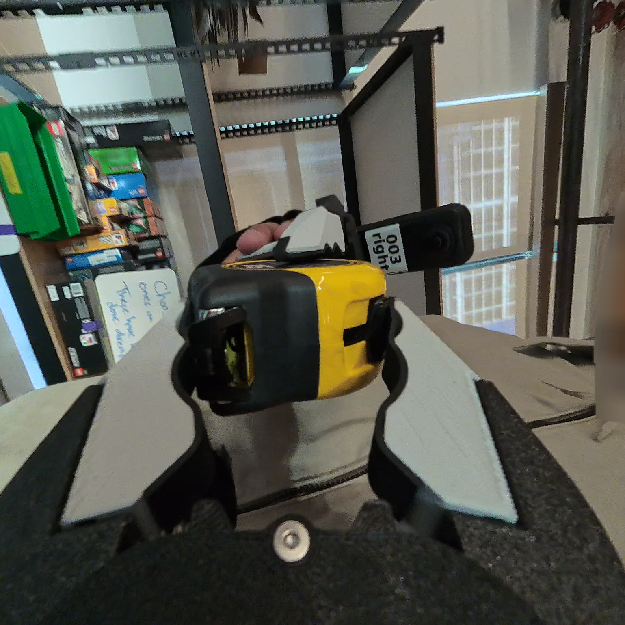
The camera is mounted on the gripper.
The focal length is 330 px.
The spot at column 405, row 81 is at a depth of 102.5 cm.
The camera's distance to the spot at column 185, row 318 comes out to 11.3 cm.
The distance between the lens and the spot at column 216, row 446 is 23.2 cm.
